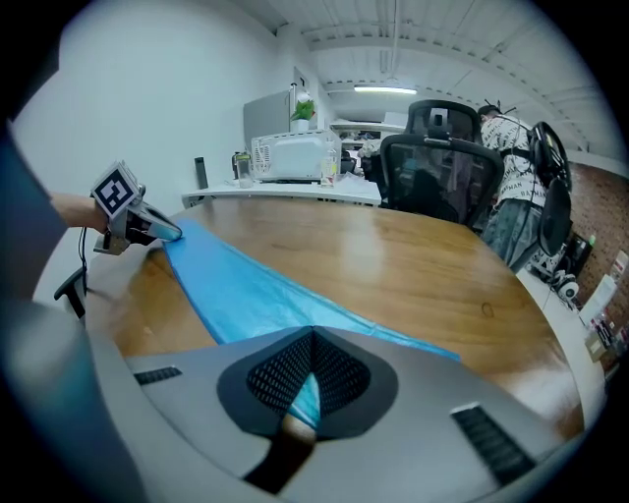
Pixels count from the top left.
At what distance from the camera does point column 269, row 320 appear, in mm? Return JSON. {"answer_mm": 117}
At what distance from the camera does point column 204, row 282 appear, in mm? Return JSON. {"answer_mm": 153}
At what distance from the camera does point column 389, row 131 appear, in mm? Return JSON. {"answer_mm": 2669}
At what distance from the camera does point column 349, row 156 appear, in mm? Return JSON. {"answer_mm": 2086}
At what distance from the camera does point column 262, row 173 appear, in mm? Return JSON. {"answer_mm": 750}
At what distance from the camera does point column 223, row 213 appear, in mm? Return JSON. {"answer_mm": 392}
